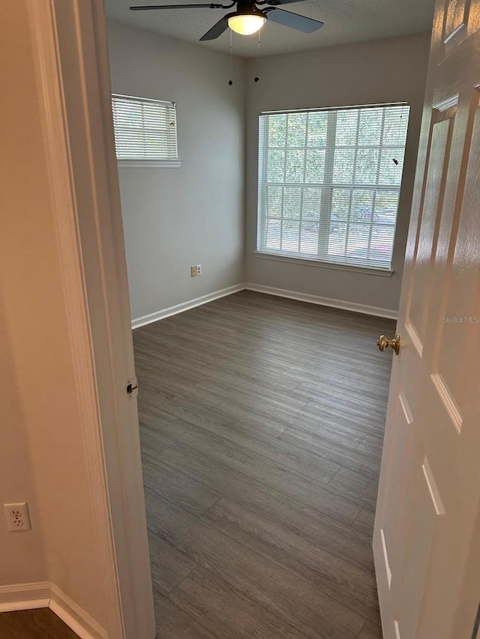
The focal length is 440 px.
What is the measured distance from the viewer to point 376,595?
5.34ft

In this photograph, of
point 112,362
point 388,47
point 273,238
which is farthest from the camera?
point 273,238

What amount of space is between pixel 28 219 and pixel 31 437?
680mm

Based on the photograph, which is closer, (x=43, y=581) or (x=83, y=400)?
(x=83, y=400)

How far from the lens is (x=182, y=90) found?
13.6 feet

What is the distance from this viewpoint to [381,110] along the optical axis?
13.4 feet

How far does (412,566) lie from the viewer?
1.11m

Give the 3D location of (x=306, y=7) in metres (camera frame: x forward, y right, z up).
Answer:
(3.07, 0.46, 2.17)

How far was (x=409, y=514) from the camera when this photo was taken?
1163mm

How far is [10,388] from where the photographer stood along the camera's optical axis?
51.6 inches

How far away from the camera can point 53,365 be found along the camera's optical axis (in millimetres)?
1203

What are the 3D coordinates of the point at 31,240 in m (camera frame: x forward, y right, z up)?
(1.10, -0.52, 0.20)

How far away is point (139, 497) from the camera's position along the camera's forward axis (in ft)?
4.26

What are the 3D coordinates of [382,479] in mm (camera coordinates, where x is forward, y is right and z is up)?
(1624, 525, -587)

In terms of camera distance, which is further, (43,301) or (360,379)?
(360,379)

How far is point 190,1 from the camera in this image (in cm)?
298

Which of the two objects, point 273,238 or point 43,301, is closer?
point 43,301

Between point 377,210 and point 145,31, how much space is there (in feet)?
8.56

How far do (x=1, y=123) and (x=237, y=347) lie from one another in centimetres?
291

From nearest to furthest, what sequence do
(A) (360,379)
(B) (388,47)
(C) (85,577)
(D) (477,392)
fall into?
(D) (477,392) < (C) (85,577) < (A) (360,379) < (B) (388,47)

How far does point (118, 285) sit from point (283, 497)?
4.81 feet

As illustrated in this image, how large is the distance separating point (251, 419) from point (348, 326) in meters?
1.95

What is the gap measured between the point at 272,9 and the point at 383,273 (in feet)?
8.51
